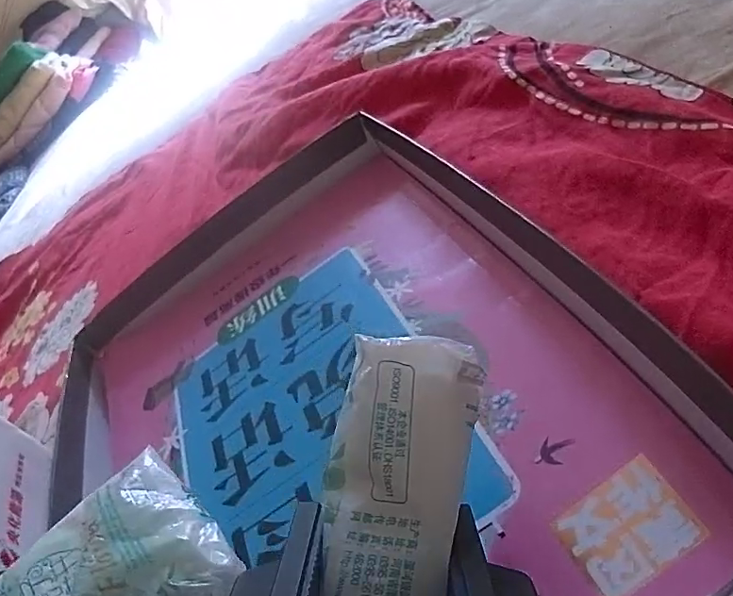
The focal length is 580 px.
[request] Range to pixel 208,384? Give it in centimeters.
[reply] Looks like 27.2 cm.
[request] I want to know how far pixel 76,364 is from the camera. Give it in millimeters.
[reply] That's 317 mm.
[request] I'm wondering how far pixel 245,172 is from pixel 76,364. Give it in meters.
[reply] Estimated: 0.203 m.
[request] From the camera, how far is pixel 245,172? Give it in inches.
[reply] It's roughly 17.6 in from the lens.
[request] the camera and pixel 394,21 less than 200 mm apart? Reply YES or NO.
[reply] NO
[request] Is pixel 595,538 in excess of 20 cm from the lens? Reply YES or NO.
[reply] NO
